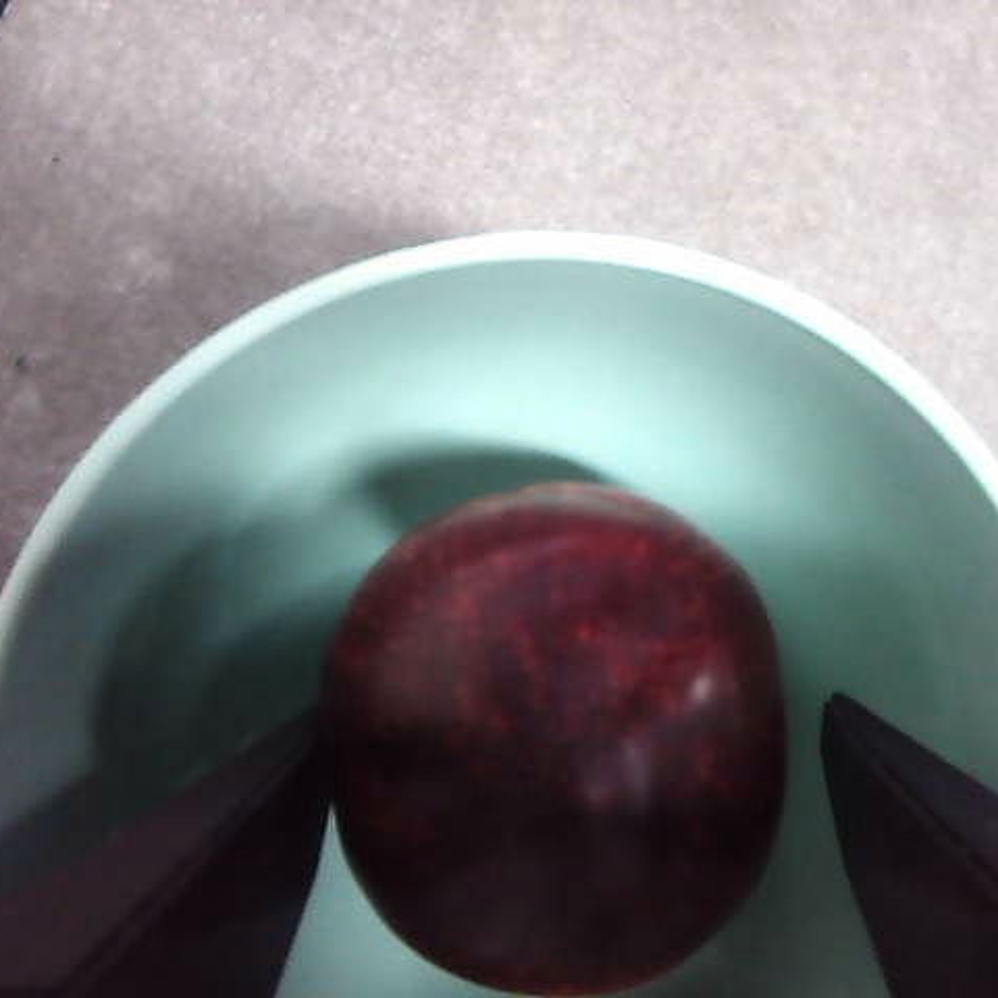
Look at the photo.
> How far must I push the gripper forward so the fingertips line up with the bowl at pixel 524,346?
Approximately 3 centimetres.
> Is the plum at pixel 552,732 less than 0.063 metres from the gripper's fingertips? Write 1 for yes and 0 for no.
1
